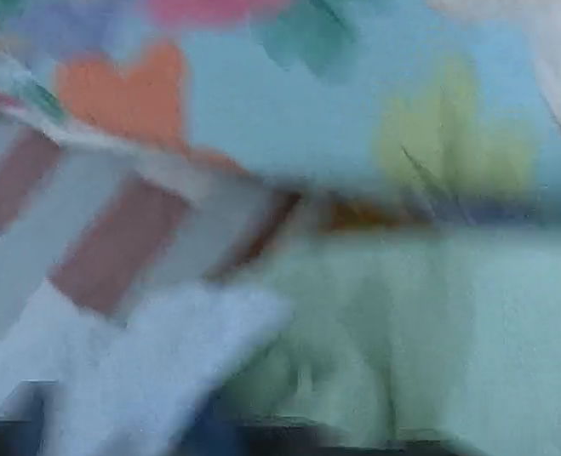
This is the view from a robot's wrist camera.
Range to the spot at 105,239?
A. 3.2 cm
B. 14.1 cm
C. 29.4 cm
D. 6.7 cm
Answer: C
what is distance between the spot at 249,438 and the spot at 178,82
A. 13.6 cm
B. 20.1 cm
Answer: B
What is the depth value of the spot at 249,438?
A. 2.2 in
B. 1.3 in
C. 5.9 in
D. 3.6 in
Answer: D
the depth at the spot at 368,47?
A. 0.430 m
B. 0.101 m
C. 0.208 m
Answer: C
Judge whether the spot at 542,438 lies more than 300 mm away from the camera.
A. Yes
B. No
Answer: B
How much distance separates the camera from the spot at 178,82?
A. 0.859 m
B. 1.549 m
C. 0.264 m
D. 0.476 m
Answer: C
